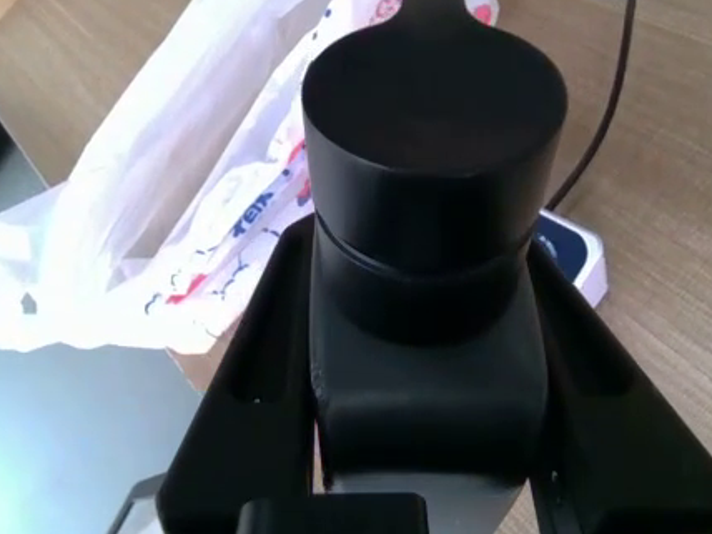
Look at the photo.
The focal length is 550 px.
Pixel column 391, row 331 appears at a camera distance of 8.2 cm.
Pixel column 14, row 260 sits 30.8 cm from the camera.
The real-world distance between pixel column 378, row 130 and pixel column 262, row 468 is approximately 4.6 cm.
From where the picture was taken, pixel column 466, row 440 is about 8.1 cm away.
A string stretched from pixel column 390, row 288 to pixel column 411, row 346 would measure 1.3 cm.
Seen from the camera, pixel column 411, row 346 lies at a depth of 8.3 cm.
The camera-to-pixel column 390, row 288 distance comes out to 7.5 cm.
